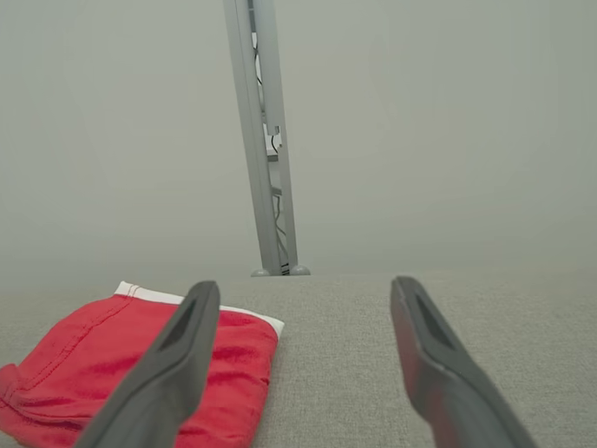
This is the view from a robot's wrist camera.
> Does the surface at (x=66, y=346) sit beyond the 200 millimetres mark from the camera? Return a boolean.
True
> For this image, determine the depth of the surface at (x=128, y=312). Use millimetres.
~324 millimetres.
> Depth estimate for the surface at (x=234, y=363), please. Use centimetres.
~29.0 centimetres.
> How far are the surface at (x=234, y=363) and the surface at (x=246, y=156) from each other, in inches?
~19.1 inches.
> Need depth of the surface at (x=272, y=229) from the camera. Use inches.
~30.1 inches.
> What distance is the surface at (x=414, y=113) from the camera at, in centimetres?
~67.9 centimetres.
